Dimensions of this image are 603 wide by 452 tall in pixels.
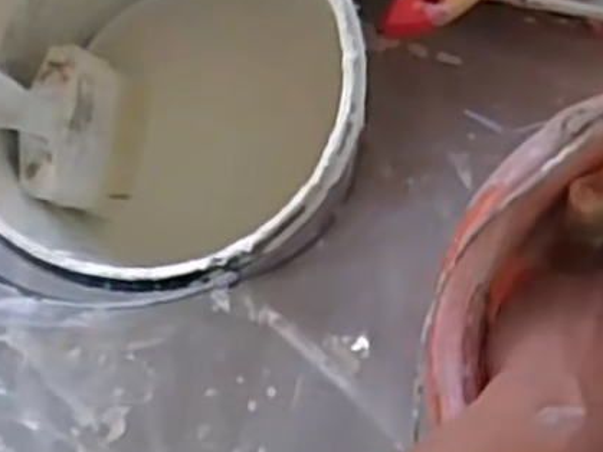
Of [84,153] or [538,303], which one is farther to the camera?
[84,153]

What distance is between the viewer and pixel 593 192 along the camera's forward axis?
51.3 centimetres

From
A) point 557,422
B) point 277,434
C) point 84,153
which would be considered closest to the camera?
point 557,422

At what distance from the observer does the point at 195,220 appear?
25.06 inches

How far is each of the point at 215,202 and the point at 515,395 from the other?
254mm

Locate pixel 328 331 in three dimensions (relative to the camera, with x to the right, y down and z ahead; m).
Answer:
(0.016, 0.061, 0.622)

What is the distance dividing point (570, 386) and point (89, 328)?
295 millimetres

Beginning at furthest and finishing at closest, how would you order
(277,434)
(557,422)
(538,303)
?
1. (277,434)
2. (538,303)
3. (557,422)

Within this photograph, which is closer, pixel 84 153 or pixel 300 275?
pixel 84 153

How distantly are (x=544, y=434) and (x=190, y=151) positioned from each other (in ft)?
0.951

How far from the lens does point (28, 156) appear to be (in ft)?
1.739

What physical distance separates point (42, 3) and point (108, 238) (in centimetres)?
14.4

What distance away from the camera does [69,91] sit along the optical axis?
53.5 centimetres

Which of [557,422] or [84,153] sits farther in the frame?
[84,153]

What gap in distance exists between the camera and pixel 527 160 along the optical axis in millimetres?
467

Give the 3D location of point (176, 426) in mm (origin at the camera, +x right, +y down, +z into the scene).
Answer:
(-69, 112, 616)

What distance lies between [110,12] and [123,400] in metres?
0.219

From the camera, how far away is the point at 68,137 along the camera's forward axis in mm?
540

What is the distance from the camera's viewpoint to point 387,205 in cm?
62.3

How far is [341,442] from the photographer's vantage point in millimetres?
615

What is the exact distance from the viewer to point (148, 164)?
627mm

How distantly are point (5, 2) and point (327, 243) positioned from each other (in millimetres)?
227

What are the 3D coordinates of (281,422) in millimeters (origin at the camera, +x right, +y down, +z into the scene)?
(-11, 111, 615)
